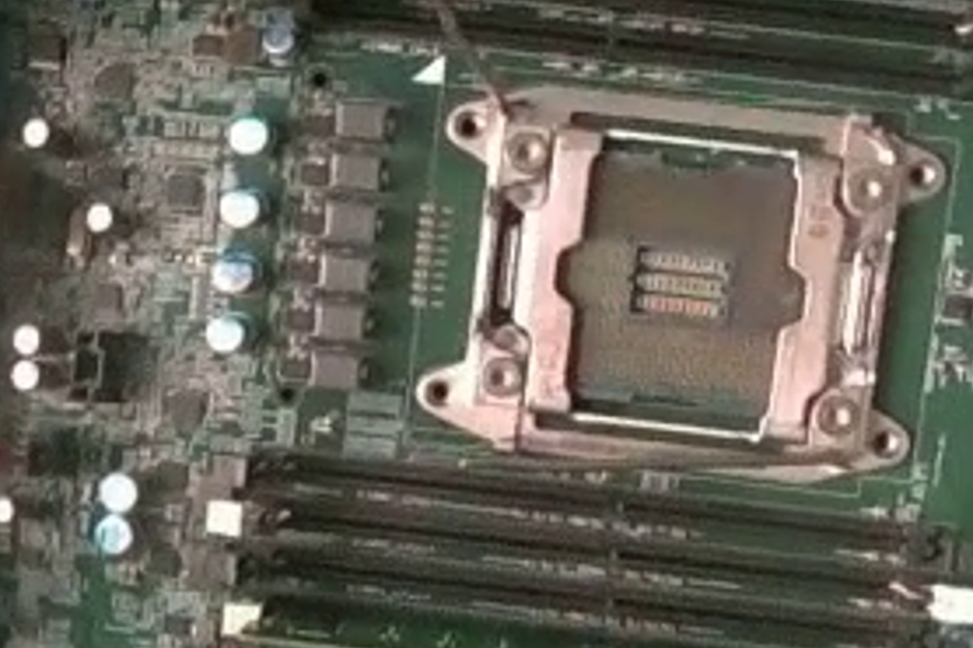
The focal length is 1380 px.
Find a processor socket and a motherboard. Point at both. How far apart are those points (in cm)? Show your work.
Processor socket: pixel (684, 260), depth: about 28.6 cm
Motherboard: pixel (621, 366), depth: about 28.8 cm
Difference across the image: about 2.5 cm
Depth difference = 28.8 - 28.6 = 0.2 cm
Distance = sqrt(difference across the image^2 + depth difference^2) = sqrt(2.5^2 + 0.2^2) = 2.5 cm
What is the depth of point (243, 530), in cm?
28.0
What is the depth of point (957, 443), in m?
0.29
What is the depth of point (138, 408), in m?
0.30
